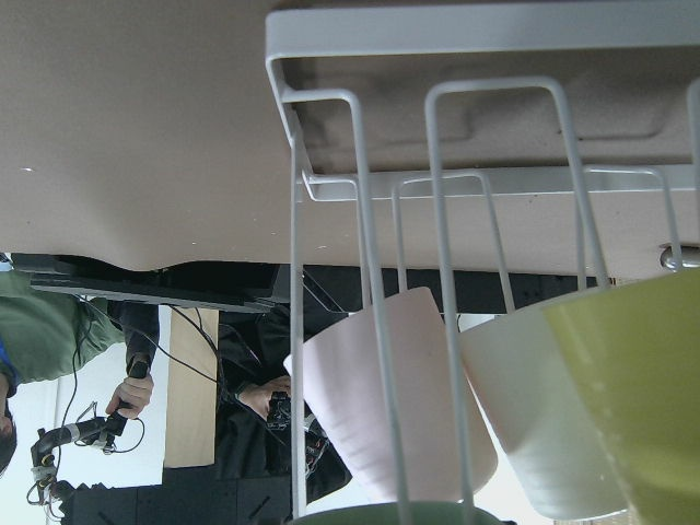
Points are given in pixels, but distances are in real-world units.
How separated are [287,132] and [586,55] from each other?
11.1 centimetres

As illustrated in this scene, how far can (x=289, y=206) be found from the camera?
32.5 cm

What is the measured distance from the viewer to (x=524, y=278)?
59.9 cm

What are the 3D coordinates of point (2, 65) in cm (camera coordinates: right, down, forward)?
(-11.6, -6.7, 16.8)

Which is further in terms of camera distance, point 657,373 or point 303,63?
point 303,63

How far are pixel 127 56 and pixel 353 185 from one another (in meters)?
0.127

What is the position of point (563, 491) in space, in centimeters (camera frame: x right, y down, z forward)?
(8.1, 8.6, 19.3)

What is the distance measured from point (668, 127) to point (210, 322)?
0.946 m

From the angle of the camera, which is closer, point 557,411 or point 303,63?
point 303,63

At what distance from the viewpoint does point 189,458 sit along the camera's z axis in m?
1.008

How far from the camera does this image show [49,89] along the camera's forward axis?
184 mm

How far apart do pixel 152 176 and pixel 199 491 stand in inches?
35.18

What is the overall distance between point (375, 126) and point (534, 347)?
0.111 m

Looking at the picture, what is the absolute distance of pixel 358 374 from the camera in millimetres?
206

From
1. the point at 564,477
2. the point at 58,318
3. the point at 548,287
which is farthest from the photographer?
the point at 58,318

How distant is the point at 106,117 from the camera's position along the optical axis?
20.6 cm

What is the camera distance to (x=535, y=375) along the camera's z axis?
19.7 centimetres

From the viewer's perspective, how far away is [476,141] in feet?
0.770

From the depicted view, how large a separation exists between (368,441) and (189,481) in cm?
91.9

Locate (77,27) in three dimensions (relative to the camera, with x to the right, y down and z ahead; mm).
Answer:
(-82, -71, 151)

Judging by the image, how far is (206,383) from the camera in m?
1.031

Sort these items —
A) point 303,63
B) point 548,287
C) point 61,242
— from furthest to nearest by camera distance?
point 548,287 > point 61,242 > point 303,63

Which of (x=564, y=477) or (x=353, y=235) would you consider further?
(x=353, y=235)
